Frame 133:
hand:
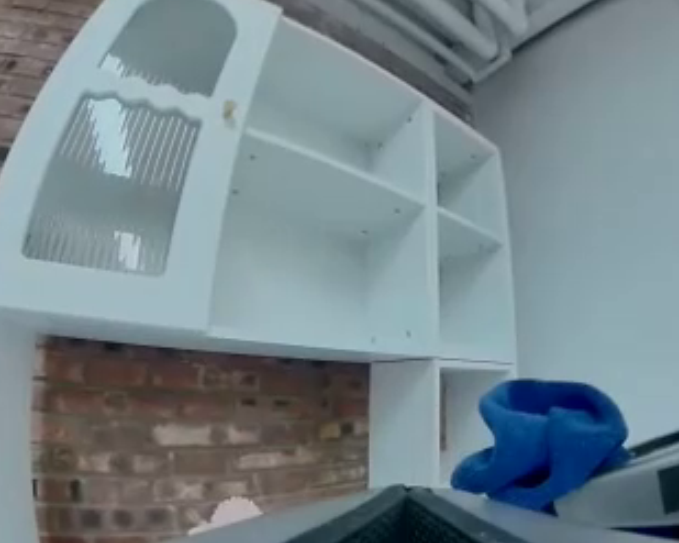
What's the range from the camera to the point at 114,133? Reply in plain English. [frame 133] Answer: The distance between the lens and the point at 114,133 is 40.8 cm.
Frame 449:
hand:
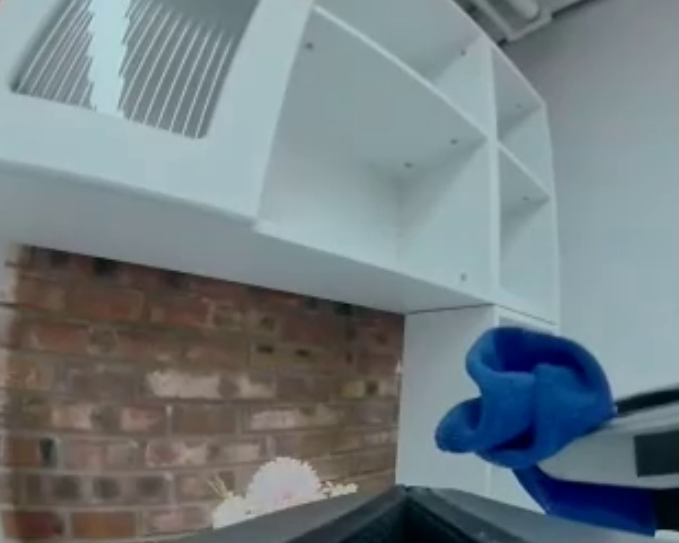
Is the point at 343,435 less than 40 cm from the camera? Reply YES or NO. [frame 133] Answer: NO
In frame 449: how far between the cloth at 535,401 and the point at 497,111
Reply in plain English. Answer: The cloth at 535,401 and the point at 497,111 sit about 96.1 cm from each other.
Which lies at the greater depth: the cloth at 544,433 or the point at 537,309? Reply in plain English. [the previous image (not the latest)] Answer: Of the cloth at 544,433 and the point at 537,309, the camera is farther from the point at 537,309.
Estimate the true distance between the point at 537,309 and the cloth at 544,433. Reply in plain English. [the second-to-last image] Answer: The actual distance between the point at 537,309 and the cloth at 544,433 is close to 109.7 cm.
